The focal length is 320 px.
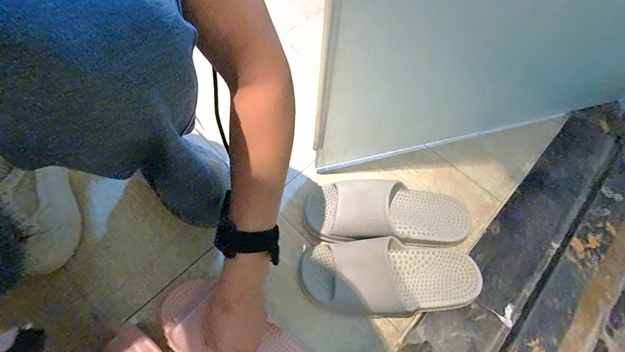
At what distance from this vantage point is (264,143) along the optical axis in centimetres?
28.5

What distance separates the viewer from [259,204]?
29.0 cm

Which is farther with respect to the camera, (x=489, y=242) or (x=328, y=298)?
(x=489, y=242)

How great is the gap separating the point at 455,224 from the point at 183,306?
1.418 feet

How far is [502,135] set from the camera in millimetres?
662

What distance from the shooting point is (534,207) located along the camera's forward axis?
550mm

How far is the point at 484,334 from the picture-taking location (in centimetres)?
45.4

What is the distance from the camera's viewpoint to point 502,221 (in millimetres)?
552

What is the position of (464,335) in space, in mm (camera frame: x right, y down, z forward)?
(218, 228, 454)

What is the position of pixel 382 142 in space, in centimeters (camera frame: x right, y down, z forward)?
(12.7, -6.2, 57.7)

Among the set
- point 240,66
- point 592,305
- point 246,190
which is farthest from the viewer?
point 592,305

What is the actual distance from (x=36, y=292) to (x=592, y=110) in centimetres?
101.8

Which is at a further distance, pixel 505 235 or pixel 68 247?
pixel 505 235

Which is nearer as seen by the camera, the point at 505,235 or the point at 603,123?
the point at 505,235

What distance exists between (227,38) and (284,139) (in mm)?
98

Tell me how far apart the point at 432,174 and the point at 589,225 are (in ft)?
0.83

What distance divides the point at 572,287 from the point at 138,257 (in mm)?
664

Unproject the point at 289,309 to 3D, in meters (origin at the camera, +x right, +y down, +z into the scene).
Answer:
(-0.034, 0.195, 0.462)

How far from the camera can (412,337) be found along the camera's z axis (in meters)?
0.46

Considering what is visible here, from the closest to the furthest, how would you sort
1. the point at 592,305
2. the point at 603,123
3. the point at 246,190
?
the point at 246,190
the point at 592,305
the point at 603,123

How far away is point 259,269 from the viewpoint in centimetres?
31.2

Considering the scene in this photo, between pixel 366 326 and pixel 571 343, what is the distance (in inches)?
11.67

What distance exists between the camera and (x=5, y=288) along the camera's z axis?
0.40 metres
